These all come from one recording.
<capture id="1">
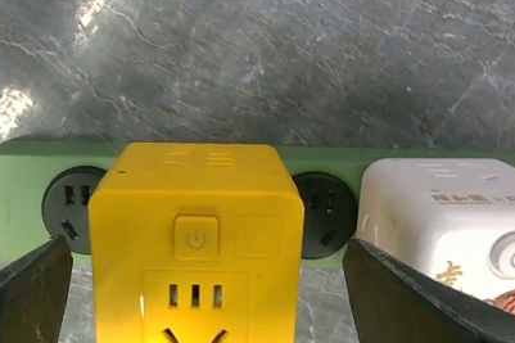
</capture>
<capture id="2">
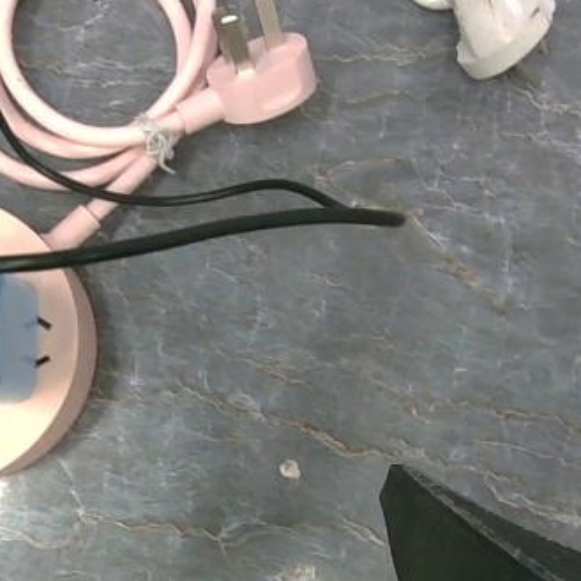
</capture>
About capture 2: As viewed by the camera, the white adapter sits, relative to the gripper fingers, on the right.
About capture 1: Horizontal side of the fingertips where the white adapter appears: right
